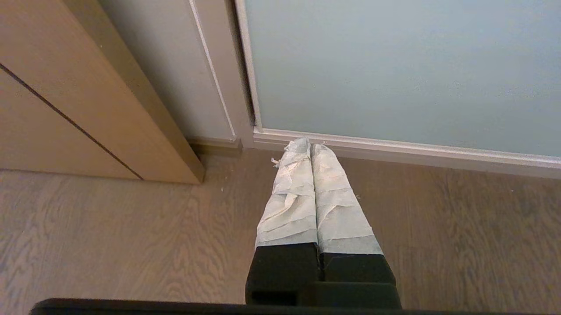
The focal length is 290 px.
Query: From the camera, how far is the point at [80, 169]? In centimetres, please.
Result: 73.1 centimetres.
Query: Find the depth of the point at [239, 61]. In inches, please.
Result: 20.7 inches.
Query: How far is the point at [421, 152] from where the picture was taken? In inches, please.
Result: 29.6 inches.
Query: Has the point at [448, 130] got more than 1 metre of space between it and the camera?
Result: No.
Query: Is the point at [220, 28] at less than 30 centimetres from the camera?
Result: No.
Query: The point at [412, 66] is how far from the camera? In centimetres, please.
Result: 50.1 centimetres.
